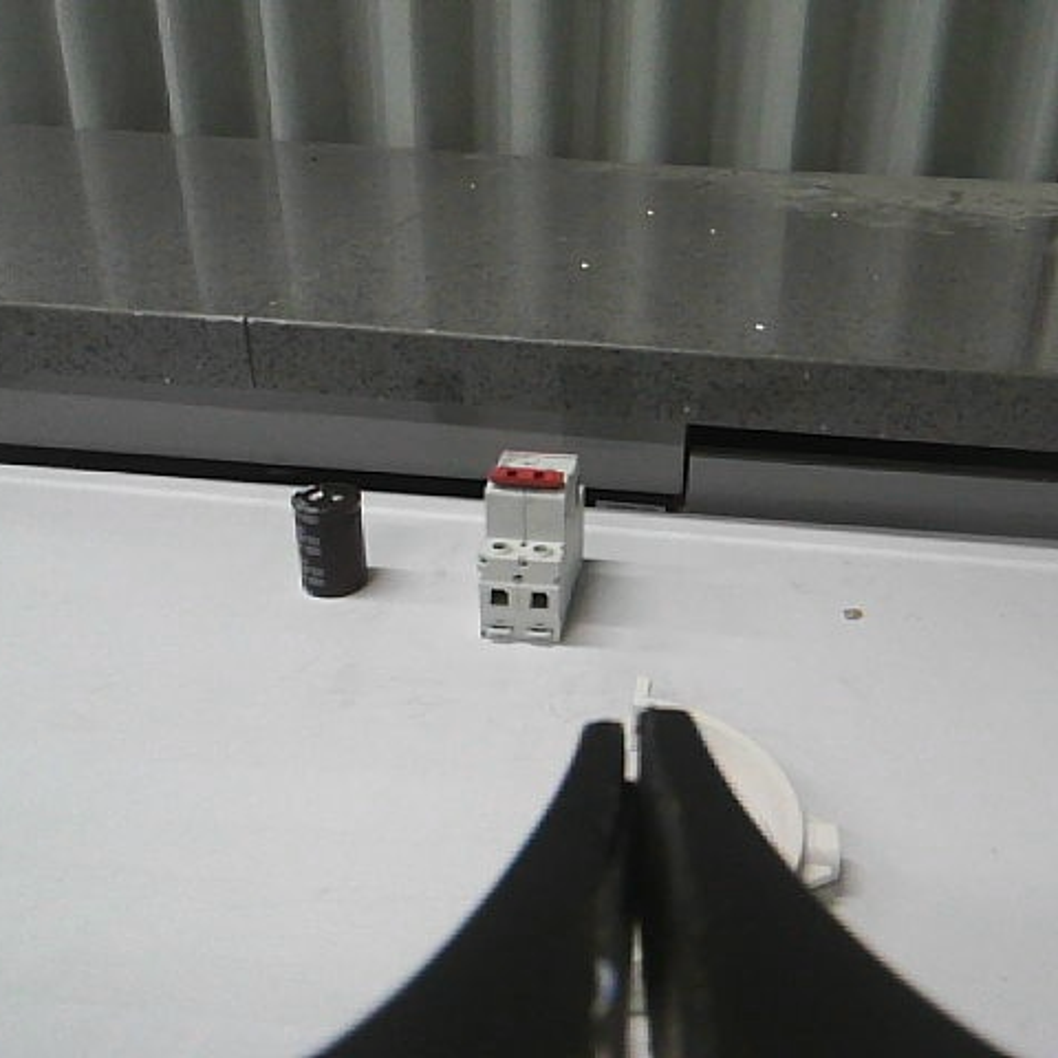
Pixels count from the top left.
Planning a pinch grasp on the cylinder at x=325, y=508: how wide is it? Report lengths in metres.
0.028m
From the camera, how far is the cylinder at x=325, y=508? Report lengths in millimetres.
492mm
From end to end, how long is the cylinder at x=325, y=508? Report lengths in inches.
2.1in
